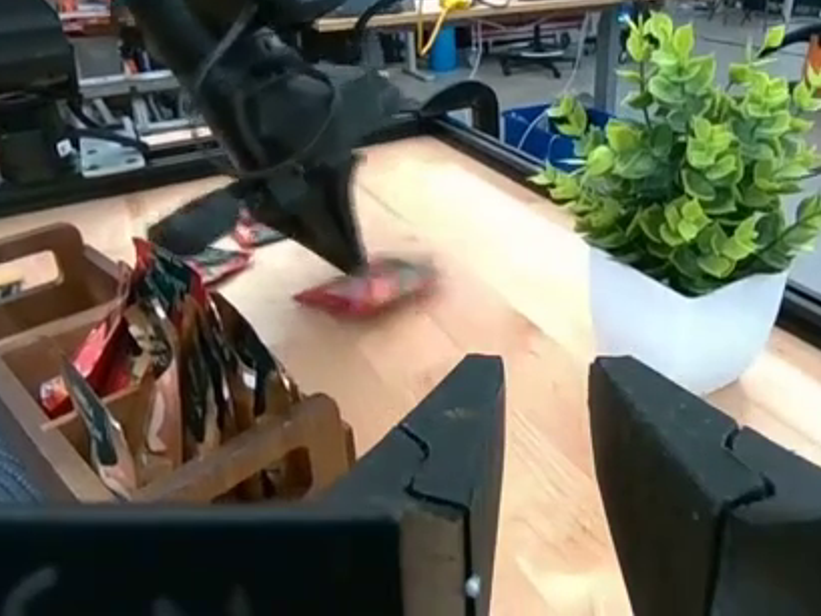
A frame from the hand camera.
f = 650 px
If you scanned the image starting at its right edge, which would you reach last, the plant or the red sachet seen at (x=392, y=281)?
the red sachet

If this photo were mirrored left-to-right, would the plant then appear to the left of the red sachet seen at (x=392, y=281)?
yes

